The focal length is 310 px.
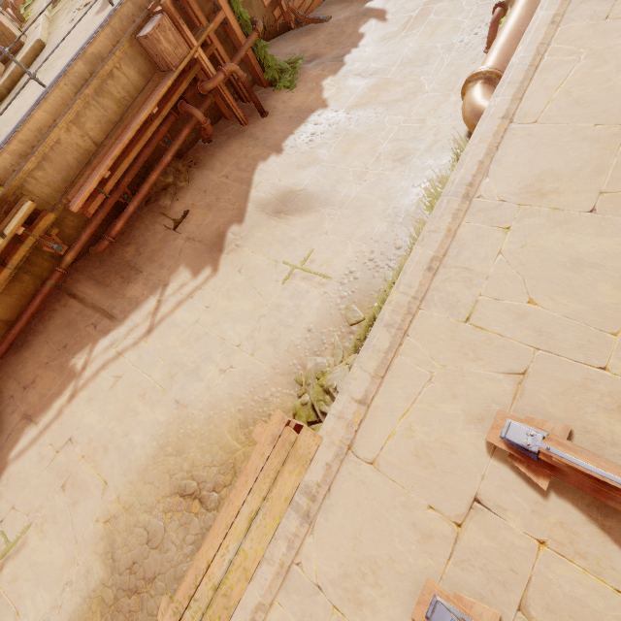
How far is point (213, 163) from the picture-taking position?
290 inches

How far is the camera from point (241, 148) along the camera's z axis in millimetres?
7516

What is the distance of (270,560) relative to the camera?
2.88 meters

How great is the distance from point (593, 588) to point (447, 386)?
1520 mm

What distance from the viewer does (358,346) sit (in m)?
4.06

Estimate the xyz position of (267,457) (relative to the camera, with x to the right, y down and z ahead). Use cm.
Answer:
(-47, 160, 337)

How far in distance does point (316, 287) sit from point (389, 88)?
556 centimetres

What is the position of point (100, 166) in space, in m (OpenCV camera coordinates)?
(-3.96, -2.72, 5.85)

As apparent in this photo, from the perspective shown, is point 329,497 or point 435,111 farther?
point 435,111

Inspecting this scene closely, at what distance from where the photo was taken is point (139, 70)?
247 inches

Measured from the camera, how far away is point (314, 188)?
6270 millimetres

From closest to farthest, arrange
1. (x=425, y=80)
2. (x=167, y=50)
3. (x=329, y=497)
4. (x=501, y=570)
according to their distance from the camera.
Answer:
1. (x=501, y=570)
2. (x=329, y=497)
3. (x=167, y=50)
4. (x=425, y=80)

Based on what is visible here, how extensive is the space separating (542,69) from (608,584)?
5.12 meters

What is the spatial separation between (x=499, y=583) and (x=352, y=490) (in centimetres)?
120

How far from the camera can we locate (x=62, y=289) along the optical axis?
20.7ft

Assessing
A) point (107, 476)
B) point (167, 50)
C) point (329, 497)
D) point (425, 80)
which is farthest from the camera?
point (425, 80)

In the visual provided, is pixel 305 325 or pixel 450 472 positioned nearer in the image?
pixel 450 472

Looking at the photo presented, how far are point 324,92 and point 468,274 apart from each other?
697 centimetres

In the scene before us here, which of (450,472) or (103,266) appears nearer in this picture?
(450,472)

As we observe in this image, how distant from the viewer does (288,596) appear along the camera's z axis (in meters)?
2.75

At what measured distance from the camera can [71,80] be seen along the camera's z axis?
5.61m

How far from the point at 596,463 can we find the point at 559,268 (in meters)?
1.65

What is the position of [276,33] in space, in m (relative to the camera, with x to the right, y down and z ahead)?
(-1.11, -8.92, 10.00)
